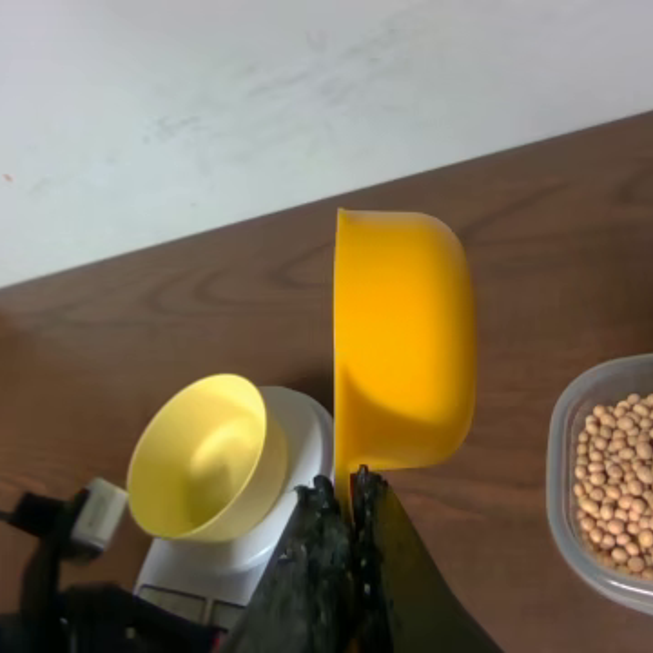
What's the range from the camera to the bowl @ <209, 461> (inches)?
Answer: 17.3 inches or so.
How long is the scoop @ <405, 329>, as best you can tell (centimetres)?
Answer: Approximately 4.7 centimetres.
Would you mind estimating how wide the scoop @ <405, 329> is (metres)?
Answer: Just about 0.025 metres.
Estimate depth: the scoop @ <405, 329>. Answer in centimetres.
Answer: Approximately 10.1 centimetres.
